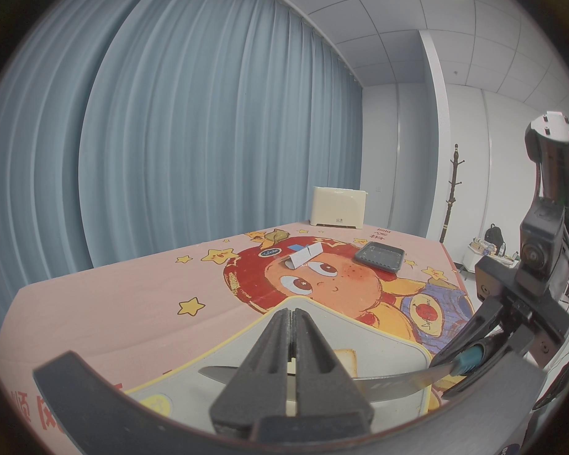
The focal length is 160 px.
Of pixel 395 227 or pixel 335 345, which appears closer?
pixel 335 345

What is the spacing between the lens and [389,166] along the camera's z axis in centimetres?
210.5

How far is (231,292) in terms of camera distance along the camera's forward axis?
229mm

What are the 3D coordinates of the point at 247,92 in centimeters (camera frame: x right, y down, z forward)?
(-24.0, -88.5, 83.7)

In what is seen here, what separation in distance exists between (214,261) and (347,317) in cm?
27.6

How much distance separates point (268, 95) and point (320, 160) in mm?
834

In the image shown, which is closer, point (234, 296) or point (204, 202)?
point (234, 296)

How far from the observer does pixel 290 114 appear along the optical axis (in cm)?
114.0

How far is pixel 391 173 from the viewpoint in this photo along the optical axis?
6.898ft

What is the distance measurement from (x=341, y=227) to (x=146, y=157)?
0.958 meters

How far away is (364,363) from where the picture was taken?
117 mm

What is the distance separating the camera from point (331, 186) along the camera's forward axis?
182.3cm

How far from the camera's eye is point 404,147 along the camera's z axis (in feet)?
6.091

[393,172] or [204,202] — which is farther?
[393,172]

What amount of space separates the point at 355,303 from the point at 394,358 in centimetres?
9.9

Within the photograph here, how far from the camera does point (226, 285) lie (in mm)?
245

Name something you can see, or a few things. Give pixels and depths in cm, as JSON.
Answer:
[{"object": "plate", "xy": [379, 255], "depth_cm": 36.8}]

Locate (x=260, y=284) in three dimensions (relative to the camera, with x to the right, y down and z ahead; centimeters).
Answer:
(-4.0, 9.5, 25.6)
